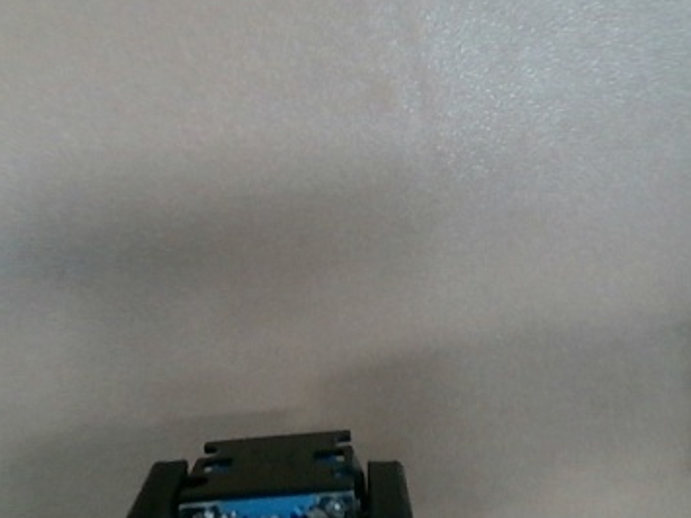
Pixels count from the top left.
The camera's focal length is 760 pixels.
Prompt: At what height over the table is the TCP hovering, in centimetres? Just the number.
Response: 3.6

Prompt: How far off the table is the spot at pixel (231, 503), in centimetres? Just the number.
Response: 6.2

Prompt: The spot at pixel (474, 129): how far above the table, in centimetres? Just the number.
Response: 0.0

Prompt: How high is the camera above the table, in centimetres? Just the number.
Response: 19.2

